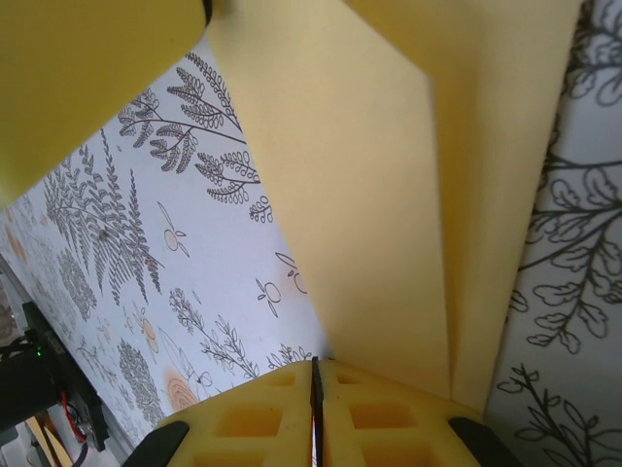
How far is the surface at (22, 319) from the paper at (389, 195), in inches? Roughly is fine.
25 inches
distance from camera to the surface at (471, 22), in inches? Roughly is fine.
2 inches
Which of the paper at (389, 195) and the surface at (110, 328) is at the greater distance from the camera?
the surface at (110, 328)
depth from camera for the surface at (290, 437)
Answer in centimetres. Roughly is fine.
6 centimetres
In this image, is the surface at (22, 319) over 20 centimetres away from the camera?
yep
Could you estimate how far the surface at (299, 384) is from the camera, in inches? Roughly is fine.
3 inches
